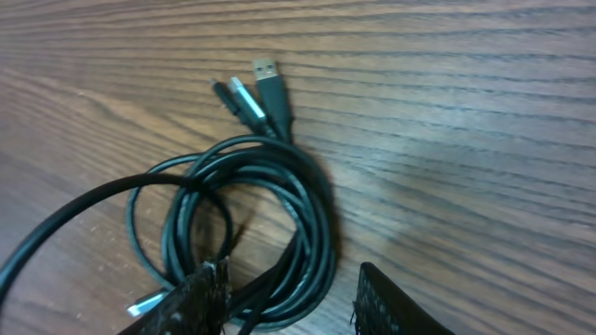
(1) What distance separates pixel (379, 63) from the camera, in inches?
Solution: 6.0 in
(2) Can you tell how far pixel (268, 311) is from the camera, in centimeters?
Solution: 14.4 cm
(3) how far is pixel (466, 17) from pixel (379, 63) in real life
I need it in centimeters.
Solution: 4.3 cm
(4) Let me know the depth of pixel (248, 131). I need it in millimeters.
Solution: 178 mm
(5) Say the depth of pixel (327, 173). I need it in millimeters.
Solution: 159 mm
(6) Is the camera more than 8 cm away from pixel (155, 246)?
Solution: yes
